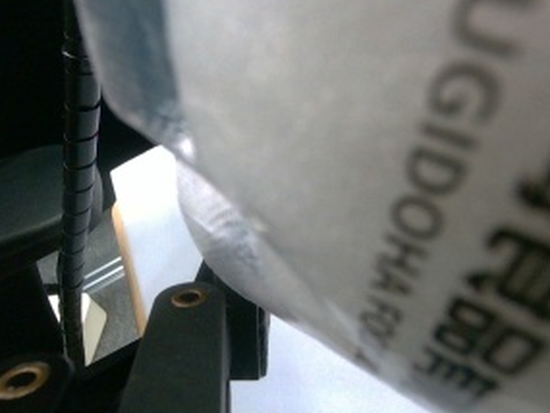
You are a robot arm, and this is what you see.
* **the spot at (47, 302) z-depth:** 301 millimeters
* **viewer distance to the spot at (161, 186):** 355 millimeters
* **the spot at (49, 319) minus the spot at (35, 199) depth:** 71 millimeters
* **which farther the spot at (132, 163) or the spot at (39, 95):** the spot at (132, 163)
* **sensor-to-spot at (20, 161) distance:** 270 millimeters
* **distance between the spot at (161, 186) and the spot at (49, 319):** 128 millimeters
